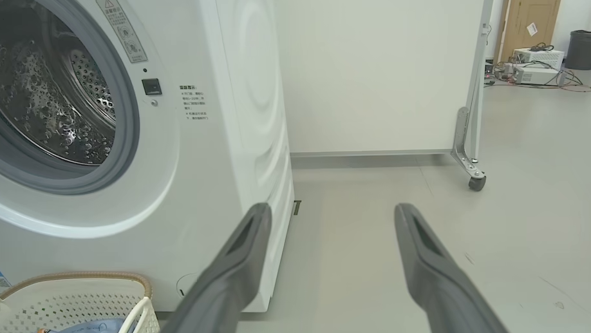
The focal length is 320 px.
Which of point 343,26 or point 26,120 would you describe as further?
point 343,26

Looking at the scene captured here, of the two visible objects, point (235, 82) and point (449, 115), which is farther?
point (449, 115)

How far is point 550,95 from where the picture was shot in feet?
6.02

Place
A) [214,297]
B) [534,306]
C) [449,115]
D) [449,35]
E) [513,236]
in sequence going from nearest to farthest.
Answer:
1. [214,297]
2. [534,306]
3. [513,236]
4. [449,35]
5. [449,115]

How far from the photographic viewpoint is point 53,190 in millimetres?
529

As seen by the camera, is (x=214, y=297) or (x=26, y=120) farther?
(x=26, y=120)

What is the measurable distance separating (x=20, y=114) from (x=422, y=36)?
960mm

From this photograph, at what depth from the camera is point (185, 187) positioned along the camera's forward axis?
0.47 meters

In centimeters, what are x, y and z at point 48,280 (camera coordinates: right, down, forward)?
(-44.2, 20.4, 58.1)

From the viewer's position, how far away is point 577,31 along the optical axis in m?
2.39

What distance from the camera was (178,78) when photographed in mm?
401

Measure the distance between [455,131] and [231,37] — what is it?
0.88m

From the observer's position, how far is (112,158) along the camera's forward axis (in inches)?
19.10

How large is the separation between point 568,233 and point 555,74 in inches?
72.16

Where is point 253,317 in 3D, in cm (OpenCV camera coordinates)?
(-8.4, 29.9, 62.8)

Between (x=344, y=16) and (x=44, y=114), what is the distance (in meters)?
0.75

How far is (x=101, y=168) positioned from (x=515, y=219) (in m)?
0.97

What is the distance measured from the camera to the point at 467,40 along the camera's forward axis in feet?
2.99

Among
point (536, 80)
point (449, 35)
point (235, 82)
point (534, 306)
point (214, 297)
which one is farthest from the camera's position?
point (536, 80)

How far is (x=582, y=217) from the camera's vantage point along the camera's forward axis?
0.81 m

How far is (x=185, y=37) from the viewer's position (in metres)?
0.38

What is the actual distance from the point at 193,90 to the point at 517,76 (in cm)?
244.8

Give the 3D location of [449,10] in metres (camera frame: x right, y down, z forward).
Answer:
(0.431, -0.439, 0.879)
